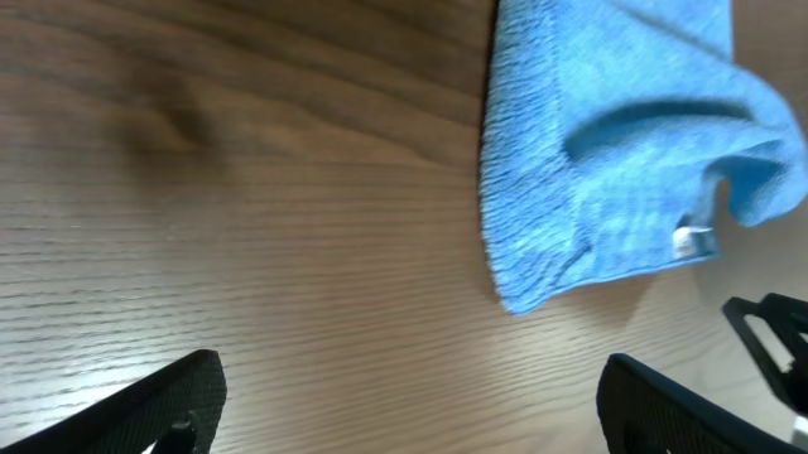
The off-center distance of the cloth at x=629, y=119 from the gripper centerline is 128 millimetres to the right.
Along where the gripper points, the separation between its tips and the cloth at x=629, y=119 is 166 millimetres.
